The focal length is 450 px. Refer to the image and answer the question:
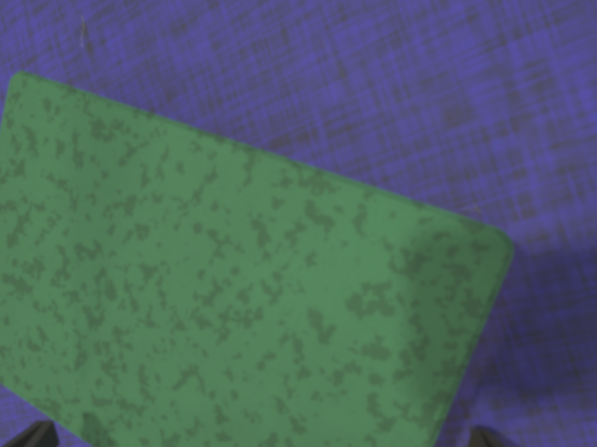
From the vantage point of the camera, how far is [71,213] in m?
0.097

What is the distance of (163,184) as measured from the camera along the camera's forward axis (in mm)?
88

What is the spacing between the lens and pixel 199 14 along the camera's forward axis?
0.113m

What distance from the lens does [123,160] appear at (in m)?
0.091

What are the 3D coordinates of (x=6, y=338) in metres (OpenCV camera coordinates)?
(-0.068, 0.027, 0.105)

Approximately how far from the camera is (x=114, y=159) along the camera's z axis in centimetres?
9.2

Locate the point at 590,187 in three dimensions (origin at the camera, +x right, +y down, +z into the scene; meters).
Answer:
(0.053, -0.006, 0.081)

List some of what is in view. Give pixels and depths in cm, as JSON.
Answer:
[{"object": "sponge", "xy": [227, 323], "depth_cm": 8.2}]

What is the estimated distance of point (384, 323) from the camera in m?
0.071

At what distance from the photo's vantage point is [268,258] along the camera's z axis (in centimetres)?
7.9

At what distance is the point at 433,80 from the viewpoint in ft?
0.301
